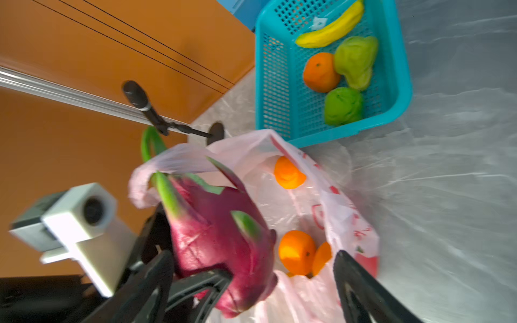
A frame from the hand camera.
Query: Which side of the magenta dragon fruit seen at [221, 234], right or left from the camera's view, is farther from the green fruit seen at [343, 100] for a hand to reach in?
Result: left
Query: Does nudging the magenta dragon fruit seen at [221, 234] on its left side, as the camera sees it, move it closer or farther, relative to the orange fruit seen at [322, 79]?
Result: closer
